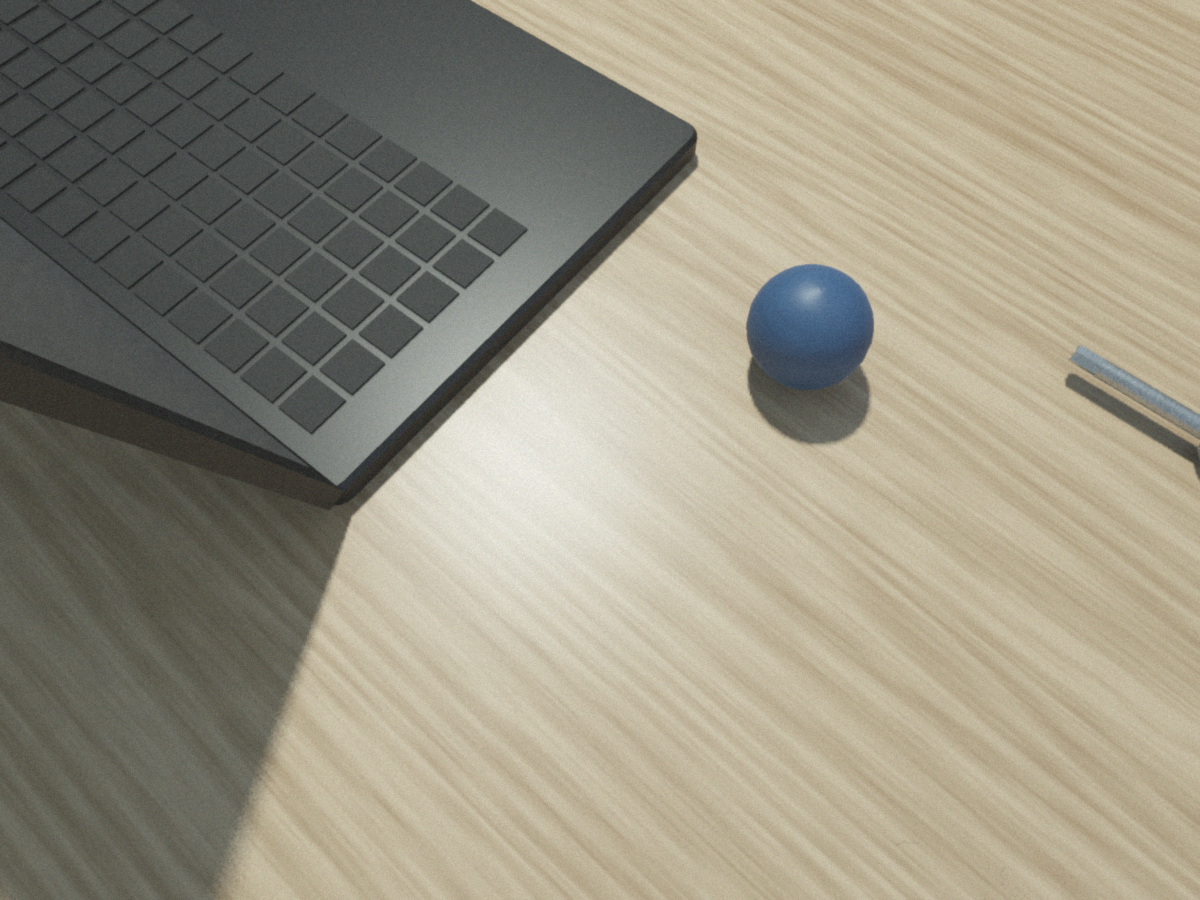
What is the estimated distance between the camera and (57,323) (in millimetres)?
231

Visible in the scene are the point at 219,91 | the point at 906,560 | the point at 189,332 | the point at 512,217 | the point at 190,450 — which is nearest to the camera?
the point at 190,450

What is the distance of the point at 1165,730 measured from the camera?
0.916 feet

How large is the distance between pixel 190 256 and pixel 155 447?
151 millimetres

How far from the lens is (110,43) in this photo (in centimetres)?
39.3

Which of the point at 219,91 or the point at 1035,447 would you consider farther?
the point at 219,91

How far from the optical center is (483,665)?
287 mm

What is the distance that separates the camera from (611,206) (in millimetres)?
355

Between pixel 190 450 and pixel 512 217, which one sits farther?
pixel 512 217

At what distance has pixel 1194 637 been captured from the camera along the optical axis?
0.958ft

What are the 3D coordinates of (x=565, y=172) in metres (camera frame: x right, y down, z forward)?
(-0.013, -0.108, 0.363)

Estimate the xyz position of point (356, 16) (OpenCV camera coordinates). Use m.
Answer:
(-0.106, -0.188, 0.402)

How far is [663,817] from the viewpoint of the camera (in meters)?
0.267

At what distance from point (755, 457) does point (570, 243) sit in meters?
0.106

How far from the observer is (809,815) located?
268mm

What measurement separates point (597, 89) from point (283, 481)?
21.5cm

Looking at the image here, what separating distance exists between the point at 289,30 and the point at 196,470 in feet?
0.669
